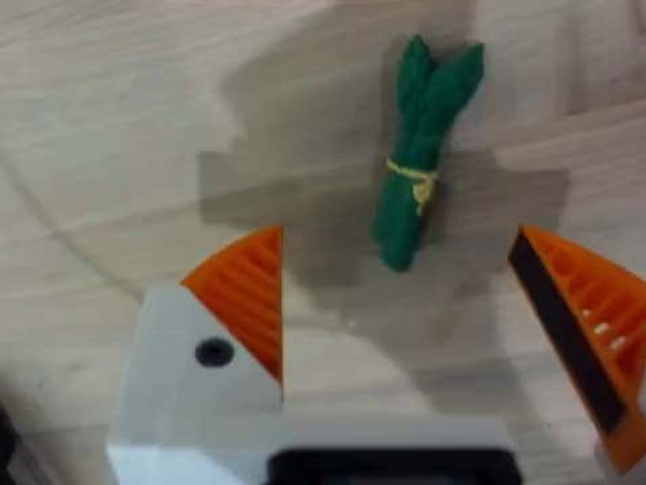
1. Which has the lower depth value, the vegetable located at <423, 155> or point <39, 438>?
the vegetable located at <423, 155>
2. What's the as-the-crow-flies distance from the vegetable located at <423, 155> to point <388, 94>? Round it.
0.03 m
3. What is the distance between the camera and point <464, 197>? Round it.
0.24 m
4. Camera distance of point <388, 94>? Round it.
0.22 m
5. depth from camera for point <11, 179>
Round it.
0.23 m
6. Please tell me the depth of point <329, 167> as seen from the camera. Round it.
0.23 m
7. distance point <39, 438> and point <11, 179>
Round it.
0.18 m
